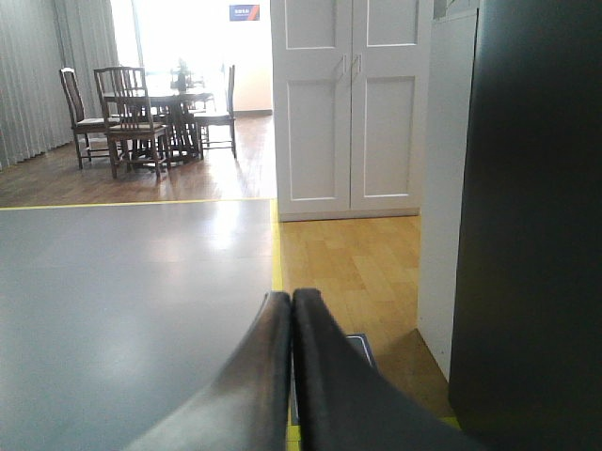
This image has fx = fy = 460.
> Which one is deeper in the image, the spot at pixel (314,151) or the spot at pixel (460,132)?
The spot at pixel (314,151).
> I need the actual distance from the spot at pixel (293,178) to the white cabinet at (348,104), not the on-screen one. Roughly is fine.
0.5 meters.
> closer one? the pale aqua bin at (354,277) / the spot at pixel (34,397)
Not in the image.
